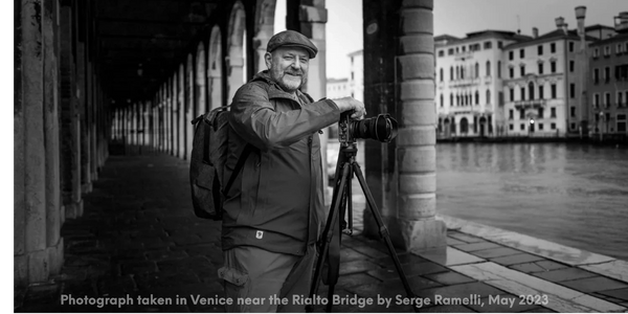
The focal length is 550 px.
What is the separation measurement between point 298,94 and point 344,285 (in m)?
2.29

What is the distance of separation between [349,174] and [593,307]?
2.31 meters

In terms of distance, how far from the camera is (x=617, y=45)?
5491 cm

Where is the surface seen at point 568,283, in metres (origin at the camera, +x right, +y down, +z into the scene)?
(1.98, 0.98, 4.23)

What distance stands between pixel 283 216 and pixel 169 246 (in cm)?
404

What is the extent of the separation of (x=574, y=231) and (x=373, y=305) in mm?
4553

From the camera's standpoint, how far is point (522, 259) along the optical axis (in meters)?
5.07

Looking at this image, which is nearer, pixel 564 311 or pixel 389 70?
pixel 564 311

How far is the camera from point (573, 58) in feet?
200

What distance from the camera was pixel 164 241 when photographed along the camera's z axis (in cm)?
601

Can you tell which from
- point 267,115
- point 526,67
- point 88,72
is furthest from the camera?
point 526,67

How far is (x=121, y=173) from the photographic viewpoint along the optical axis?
51.9 feet

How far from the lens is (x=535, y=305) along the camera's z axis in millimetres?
3666

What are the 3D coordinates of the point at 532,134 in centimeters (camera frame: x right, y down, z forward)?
(2442, -252, 6109)

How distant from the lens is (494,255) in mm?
5211

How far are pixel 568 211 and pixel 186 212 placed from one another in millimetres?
6102

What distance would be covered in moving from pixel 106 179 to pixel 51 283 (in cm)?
999

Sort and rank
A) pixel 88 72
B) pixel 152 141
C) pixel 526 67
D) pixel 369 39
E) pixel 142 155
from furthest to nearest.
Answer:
1. pixel 526 67
2. pixel 152 141
3. pixel 142 155
4. pixel 88 72
5. pixel 369 39

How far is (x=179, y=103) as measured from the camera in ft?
79.8

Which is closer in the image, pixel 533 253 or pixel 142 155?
pixel 533 253

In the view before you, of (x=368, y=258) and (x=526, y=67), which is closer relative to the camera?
(x=368, y=258)

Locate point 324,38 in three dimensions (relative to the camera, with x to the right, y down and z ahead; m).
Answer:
(0.17, -1.79, 8.22)

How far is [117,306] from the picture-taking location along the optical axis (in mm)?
3740
